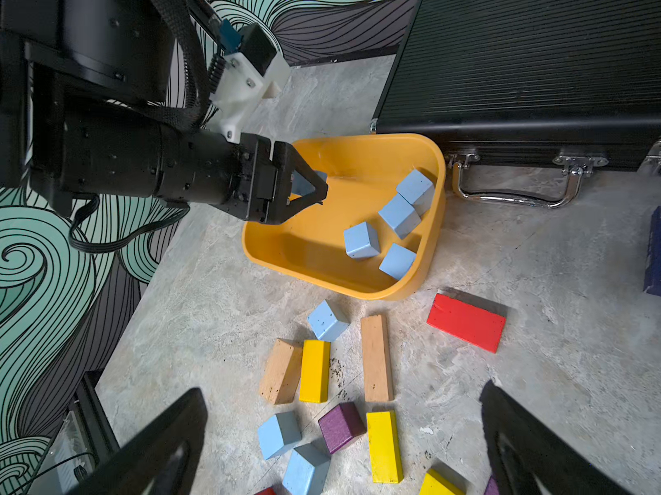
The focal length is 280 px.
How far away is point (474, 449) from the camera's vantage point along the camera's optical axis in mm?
225

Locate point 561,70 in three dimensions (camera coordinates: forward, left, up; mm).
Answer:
(222, -189, 136)

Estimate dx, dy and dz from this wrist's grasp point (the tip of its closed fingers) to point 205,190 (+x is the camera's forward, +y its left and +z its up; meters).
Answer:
(0.122, 0.099, 0.091)

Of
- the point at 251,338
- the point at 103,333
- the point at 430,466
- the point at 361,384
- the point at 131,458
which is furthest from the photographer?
the point at 103,333

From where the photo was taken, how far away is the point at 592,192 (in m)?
0.238

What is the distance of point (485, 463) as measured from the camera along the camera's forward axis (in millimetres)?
219

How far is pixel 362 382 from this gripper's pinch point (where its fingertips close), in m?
0.213

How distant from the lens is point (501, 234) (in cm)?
26.6

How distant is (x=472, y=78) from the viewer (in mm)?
264

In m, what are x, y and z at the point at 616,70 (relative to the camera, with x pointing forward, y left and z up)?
(0.200, -0.213, 0.123)

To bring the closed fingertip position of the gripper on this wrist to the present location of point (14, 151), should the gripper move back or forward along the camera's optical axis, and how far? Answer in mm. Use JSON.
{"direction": "forward", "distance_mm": 43}

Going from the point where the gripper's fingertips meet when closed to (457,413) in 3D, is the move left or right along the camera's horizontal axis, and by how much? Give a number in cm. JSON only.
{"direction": "right", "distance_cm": 10.7}

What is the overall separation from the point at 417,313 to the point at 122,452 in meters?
0.256

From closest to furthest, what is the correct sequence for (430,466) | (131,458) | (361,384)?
(131,458) < (430,466) < (361,384)

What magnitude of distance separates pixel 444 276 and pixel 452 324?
1.91 inches

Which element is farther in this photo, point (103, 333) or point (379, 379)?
point (103, 333)

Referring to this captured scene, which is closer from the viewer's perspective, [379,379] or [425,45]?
[379,379]

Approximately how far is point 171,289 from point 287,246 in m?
0.283

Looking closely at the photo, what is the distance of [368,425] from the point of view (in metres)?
0.261

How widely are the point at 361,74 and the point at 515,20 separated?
239 mm

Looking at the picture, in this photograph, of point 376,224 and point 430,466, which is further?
point 376,224

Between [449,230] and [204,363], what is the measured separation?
385 millimetres

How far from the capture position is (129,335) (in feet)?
1.827

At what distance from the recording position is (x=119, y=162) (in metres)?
0.173

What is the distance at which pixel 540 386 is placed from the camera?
0.708 feet

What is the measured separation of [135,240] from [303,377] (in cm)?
51.3

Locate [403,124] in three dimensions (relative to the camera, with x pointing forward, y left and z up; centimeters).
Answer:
(28.8, -7.6, 12.0)
